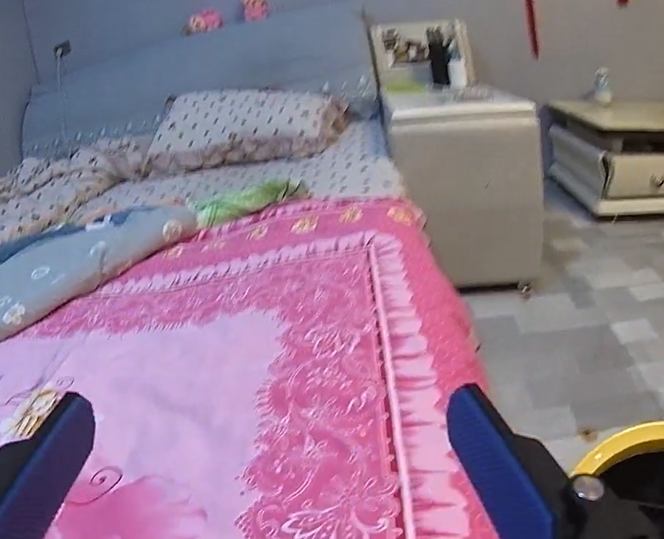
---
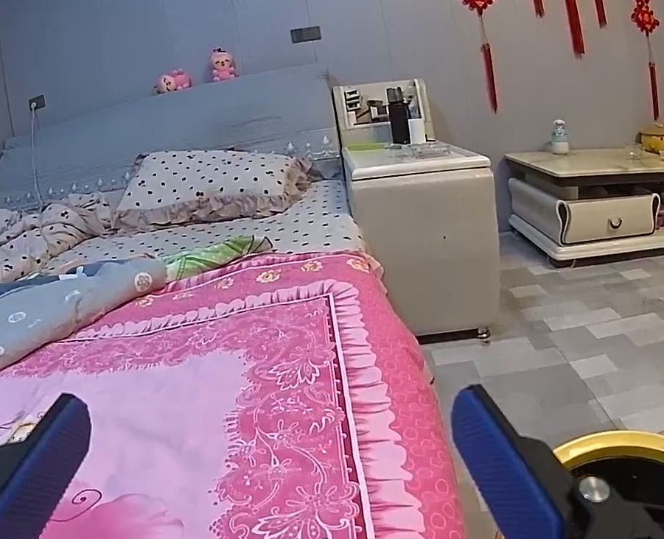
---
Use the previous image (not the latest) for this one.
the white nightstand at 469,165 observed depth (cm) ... 125.6
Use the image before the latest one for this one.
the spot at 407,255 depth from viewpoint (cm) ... 65.0
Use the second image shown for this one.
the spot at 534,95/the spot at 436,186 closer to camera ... spot at 436,186
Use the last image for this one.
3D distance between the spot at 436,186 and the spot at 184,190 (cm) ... 101.4
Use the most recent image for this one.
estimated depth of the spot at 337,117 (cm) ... 213.3
